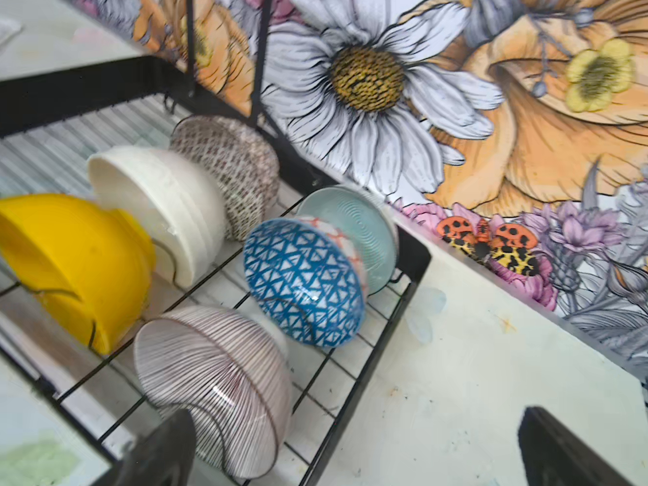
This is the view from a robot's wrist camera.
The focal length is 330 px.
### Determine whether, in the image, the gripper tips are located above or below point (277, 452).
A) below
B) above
B)

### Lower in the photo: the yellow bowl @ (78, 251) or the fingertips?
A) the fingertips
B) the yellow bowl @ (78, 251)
A)

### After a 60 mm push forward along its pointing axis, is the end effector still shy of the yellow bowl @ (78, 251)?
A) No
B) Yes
B)

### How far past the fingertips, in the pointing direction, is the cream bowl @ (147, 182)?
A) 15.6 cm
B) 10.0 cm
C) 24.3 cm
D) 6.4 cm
A)

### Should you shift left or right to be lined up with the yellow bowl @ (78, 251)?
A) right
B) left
B)

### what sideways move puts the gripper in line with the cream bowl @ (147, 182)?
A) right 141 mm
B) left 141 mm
B)

